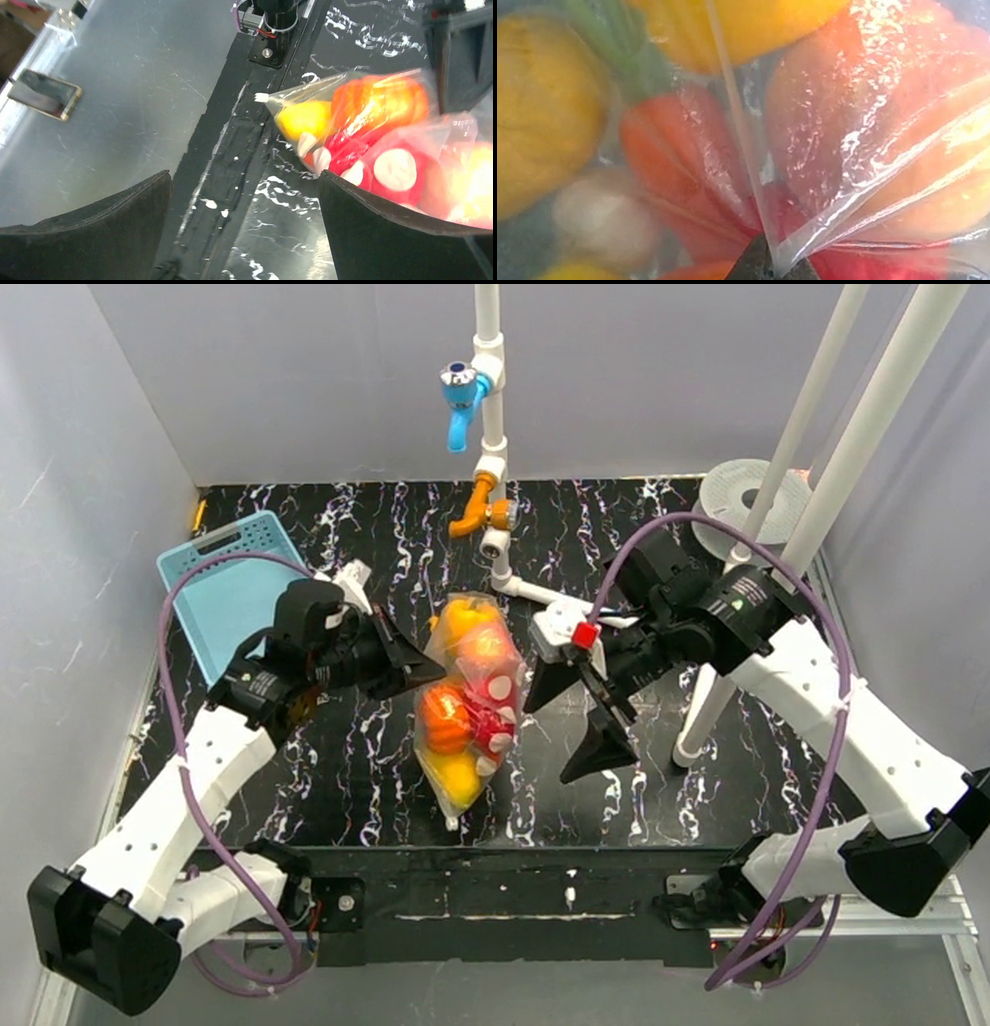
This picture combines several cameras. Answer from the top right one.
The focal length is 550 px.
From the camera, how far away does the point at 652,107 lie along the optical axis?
15.6 centimetres

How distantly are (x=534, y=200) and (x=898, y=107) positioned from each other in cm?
12.6

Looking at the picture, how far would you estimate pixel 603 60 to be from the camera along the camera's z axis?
0.175m

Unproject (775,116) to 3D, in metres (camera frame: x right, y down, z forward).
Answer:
(0.008, -0.005, 0.132)

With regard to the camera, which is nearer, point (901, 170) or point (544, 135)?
point (901, 170)

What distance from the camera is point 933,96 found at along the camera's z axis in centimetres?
13.5

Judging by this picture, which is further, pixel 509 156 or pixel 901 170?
pixel 509 156

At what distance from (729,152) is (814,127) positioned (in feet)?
0.077

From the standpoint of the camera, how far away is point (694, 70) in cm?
14.6

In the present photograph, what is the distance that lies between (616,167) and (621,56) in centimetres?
3.3

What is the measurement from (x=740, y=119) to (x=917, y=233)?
0.176 ft

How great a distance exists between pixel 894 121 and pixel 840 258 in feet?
0.118

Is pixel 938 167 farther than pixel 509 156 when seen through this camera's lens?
No

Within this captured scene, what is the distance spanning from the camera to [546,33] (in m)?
0.188

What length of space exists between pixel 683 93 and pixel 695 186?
24 millimetres

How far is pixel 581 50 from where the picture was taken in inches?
7.15

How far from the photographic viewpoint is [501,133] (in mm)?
187

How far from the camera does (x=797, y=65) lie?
5.21 inches

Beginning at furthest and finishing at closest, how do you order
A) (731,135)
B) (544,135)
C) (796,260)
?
(544,135) → (731,135) → (796,260)

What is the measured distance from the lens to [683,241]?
0.500 feet

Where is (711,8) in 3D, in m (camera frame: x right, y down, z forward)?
(-0.007, -0.031, 0.136)

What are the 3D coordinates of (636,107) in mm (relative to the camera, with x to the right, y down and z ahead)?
(-30, -9, 162)

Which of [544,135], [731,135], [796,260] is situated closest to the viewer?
[796,260]
